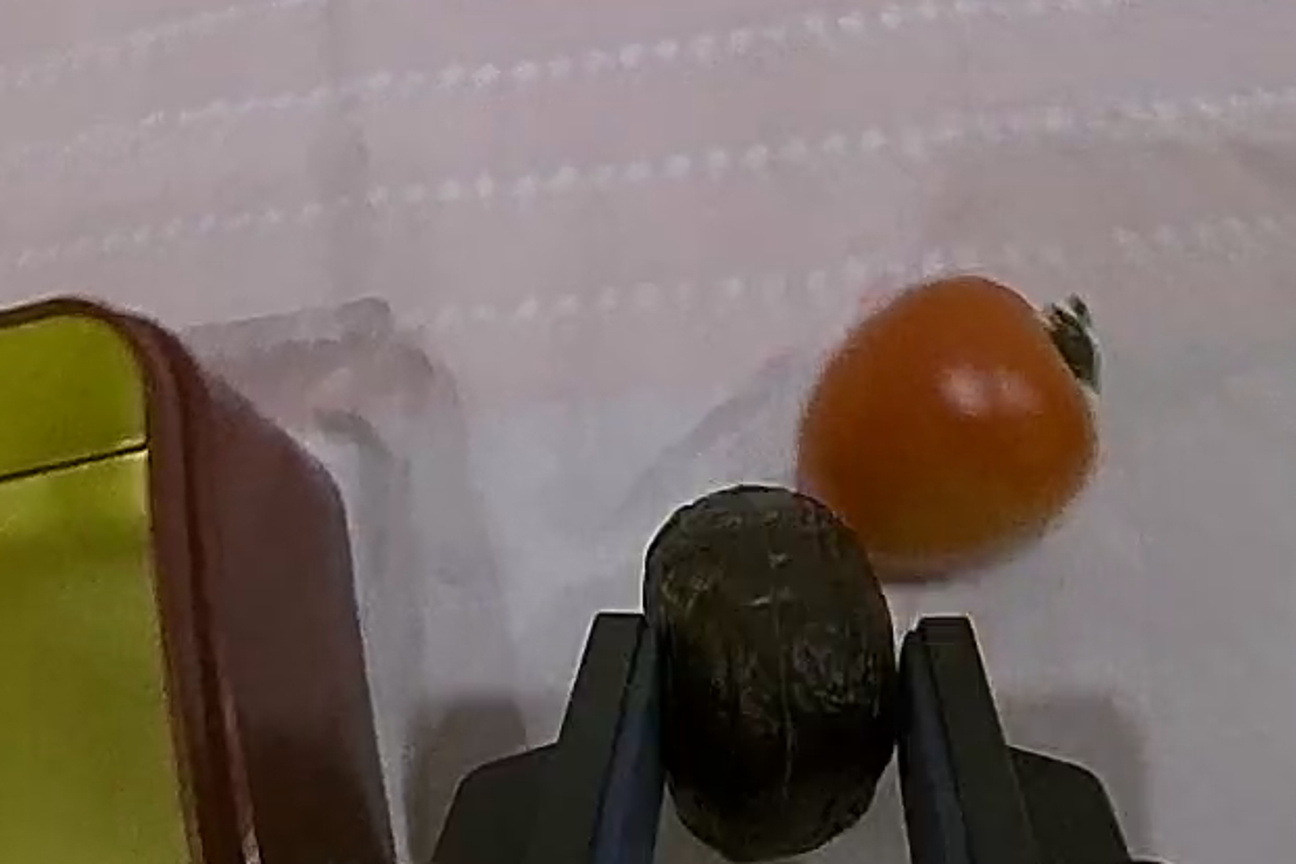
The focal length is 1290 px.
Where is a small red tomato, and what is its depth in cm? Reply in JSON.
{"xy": [950, 428], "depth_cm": 13.5}
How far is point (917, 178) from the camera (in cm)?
17.5
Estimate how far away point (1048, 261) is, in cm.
16.9
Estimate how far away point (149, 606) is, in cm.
15.3
